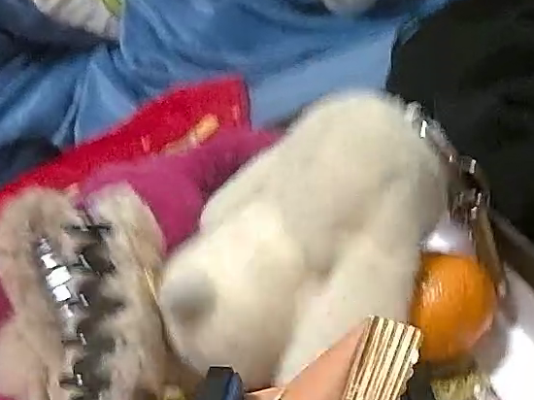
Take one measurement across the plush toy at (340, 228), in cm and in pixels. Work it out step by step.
Physical span: about 9.1 cm
Edges: (188, 363), (431, 149)
Span in pixels = sqrt((431 - 188)^2 + (363 - 149)^2) = 324 px
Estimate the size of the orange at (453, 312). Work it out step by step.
Physical span: about 3.0 cm
Edges: (453, 253), (453, 359)
Span in pixels = 359 - 253 = 106 px
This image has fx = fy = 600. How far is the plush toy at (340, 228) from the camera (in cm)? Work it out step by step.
Depth = focal length * physical span / span in pixels = 600 * 9.1 / 324 = 16.9 cm
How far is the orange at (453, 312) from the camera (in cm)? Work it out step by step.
Depth = focal length * physical span / span in pixels = 600 * 3.0 / 106 = 17.0 cm
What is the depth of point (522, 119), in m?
0.217
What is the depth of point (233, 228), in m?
0.165
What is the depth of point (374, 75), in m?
0.592
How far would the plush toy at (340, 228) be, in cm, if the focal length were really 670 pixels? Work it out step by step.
Depth = focal length * physical span / span in pixels = 670 * 9.1 / 324 = 18.8 cm
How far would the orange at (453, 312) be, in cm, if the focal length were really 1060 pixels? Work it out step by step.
Depth = focal length * physical span / span in pixels = 1060 * 3.0 / 106 = 30.0 cm
